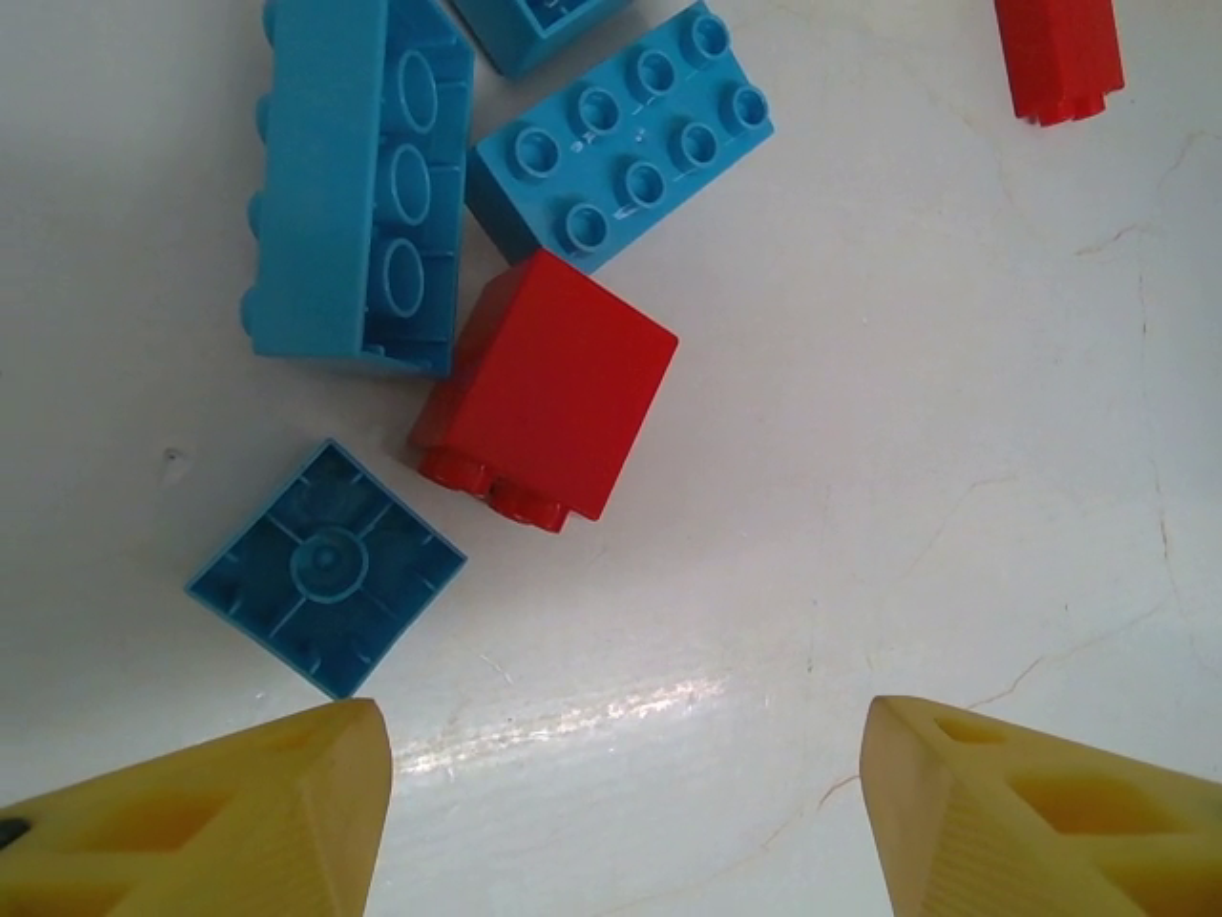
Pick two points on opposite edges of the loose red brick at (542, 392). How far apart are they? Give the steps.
Actual size ~ 3.7 cm
Edges: (457, 350), (635, 439)
Apparent size = sqrt((635 - 457)**2 + (439 - 350)**2) = 199 px
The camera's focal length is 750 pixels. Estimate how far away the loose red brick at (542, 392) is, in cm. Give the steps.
Distance from the camera = focal length * actual size / apparent size = 750 * 3.7 / 199 = 13.9 cm
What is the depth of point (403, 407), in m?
0.150
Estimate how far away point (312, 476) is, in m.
0.125
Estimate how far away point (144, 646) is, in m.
0.131
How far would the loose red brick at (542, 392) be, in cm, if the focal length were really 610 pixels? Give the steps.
Distance from the camera = focal length * actual size / apparent size = 610 * 3.7 / 199 = 11.3 cm
